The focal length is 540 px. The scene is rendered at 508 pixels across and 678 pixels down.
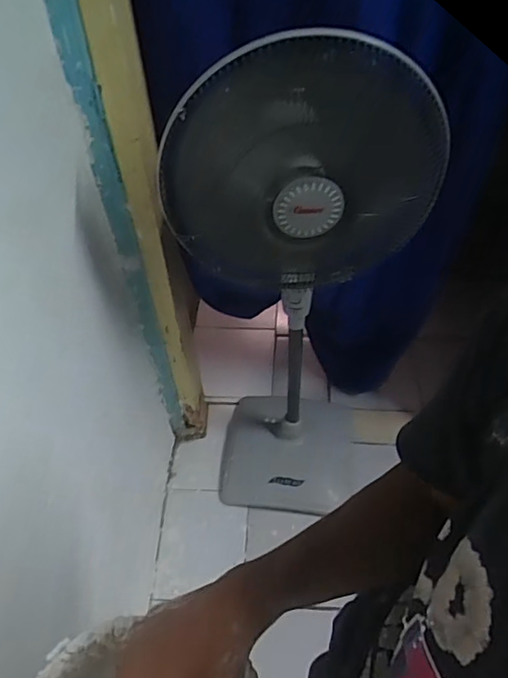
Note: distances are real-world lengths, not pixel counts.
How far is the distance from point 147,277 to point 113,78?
1.462ft

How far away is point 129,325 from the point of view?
1.25m

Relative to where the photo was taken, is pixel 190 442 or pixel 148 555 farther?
pixel 190 442

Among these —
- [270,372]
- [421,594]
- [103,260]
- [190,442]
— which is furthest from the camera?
[270,372]

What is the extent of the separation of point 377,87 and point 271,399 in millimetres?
1062

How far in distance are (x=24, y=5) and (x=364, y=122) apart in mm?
500

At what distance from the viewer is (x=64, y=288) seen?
43.74 inches

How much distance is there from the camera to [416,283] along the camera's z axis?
1.43 meters

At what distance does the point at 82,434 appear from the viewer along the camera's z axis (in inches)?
51.89

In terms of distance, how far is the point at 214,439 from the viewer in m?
1.62

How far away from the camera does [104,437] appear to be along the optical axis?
1.36 m

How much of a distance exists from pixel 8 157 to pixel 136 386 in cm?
64.9

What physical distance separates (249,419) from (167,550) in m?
0.45

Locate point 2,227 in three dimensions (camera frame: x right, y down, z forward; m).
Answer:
(-0.458, -0.203, 0.976)

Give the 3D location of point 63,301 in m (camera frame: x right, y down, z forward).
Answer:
(-0.402, -0.080, 1.131)

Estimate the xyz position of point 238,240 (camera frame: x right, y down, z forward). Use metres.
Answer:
(-0.024, -0.151, 0.824)

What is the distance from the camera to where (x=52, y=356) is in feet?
3.95

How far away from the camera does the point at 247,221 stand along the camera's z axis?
31.24 inches

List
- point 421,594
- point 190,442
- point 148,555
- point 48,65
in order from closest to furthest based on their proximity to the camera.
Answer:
1. point 421,594
2. point 48,65
3. point 148,555
4. point 190,442

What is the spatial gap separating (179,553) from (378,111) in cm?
111.4

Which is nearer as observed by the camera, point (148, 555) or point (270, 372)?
point (148, 555)

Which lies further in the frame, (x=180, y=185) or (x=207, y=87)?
(x=180, y=185)

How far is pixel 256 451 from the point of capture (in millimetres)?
1487
